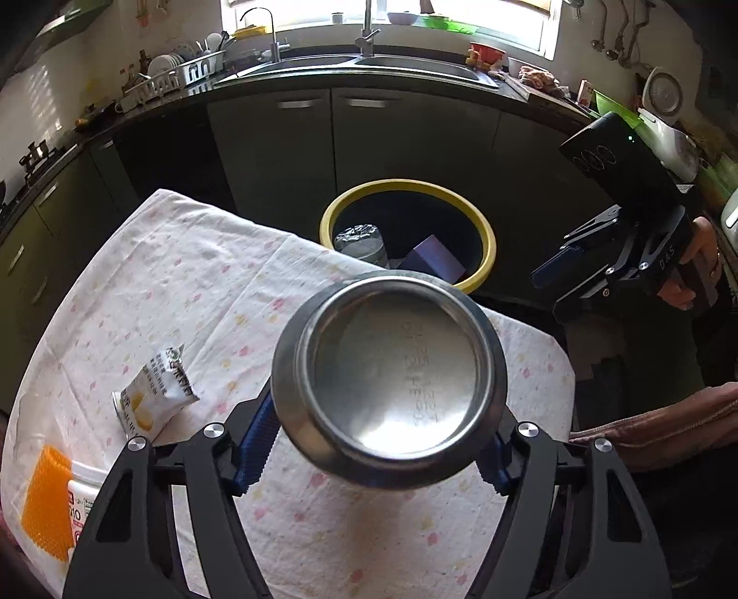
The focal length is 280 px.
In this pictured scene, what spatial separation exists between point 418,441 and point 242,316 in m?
0.200

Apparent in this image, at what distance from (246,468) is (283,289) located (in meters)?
0.190

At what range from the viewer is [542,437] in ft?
0.221

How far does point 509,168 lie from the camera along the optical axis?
0.601m

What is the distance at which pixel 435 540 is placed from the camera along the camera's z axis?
0.133m

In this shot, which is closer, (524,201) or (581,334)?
(524,201)

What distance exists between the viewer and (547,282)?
0.228m

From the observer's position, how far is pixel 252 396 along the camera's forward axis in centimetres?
18.8

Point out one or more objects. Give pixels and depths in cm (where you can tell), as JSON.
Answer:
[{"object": "yellow-rimmed bin", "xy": [485, 231], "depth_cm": 35.8}, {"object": "snack wrapper", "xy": [155, 392], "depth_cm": 15.5}, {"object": "white jar", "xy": [83, 493]}, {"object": "sink counter", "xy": [369, 65]}, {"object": "cloth-covered table", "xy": [185, 286], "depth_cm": 24.3}]

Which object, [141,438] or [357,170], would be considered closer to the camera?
[141,438]

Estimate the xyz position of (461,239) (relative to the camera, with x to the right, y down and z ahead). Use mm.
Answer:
(148, -100, 416)

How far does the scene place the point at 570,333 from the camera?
1.020 meters

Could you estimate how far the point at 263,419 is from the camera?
85mm

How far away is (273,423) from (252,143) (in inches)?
33.37

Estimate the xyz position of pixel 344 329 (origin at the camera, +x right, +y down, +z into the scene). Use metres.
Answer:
(-0.006, 0.007, 0.080)

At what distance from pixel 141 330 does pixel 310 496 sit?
217 mm

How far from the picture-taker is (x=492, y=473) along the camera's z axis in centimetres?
6.7

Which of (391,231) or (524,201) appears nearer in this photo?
(391,231)
